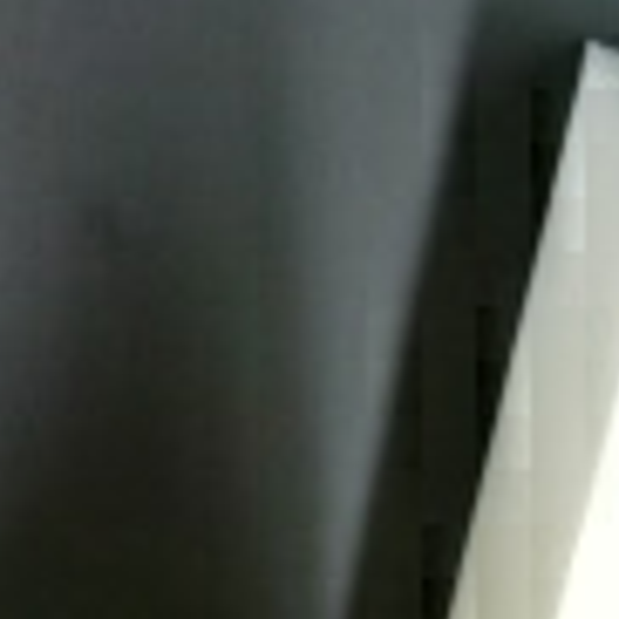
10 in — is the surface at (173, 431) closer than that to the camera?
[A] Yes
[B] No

A

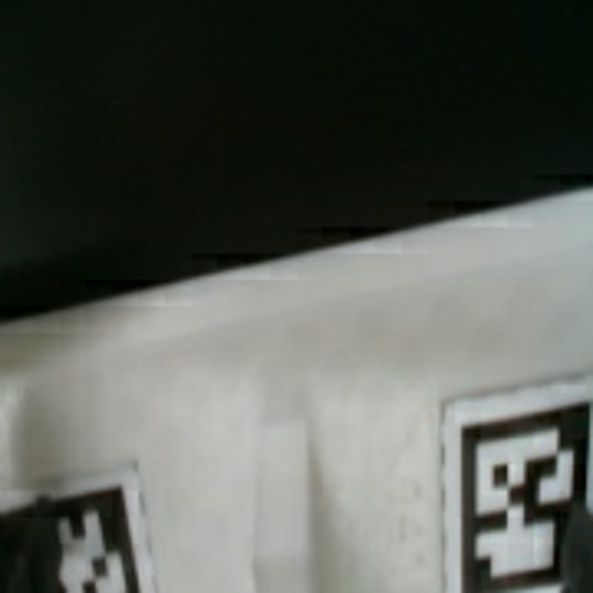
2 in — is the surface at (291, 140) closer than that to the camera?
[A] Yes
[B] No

B

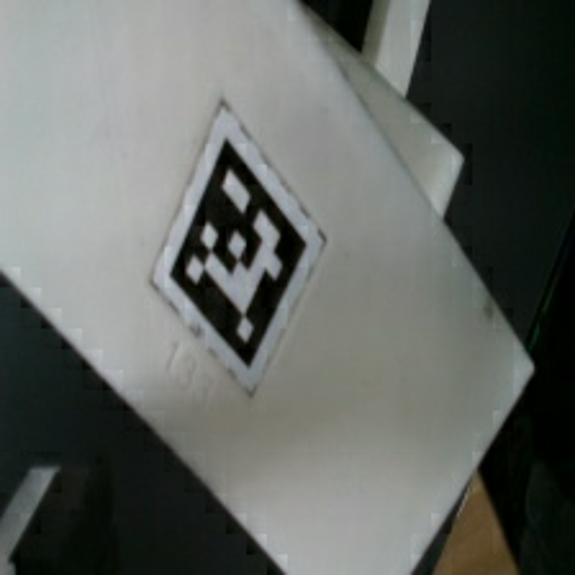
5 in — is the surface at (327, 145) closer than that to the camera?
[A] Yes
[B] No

A

